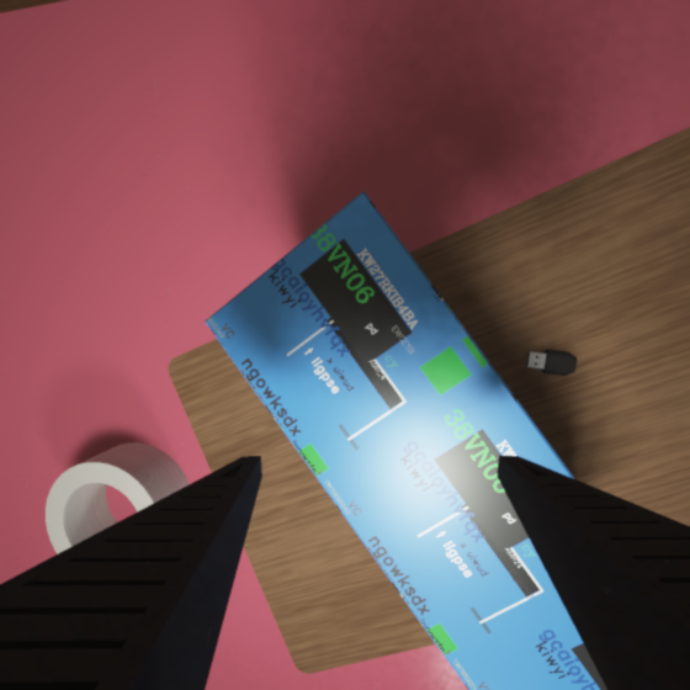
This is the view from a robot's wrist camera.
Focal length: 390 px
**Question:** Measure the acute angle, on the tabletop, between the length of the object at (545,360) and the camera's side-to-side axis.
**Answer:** 6°

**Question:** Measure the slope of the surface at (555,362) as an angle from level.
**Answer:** 0°

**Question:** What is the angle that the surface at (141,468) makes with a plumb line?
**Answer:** 0°

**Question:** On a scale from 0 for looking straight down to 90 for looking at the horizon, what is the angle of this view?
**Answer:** 11°

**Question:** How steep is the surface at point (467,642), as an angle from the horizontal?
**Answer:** 0°

